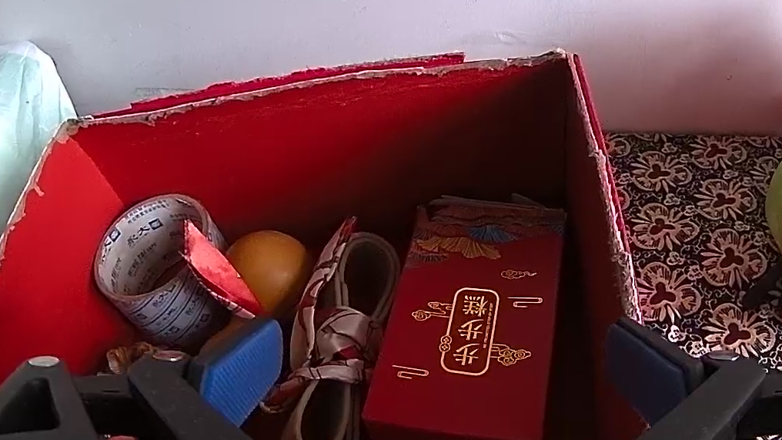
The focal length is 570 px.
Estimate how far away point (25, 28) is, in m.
0.40
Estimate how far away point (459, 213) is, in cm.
31.9
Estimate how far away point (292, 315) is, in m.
0.30
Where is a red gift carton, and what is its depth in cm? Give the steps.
Location: (469, 338)
Edges: (386, 330), (553, 347)
Span in the image = sqrt((553 - 386)^2 + (347 - 330)^2) = 168 px
True span ≈ 8.0 cm
Distance from the camera = focal length * true span / span in the image = 570 * 8.0 / 168 = 27.1 cm
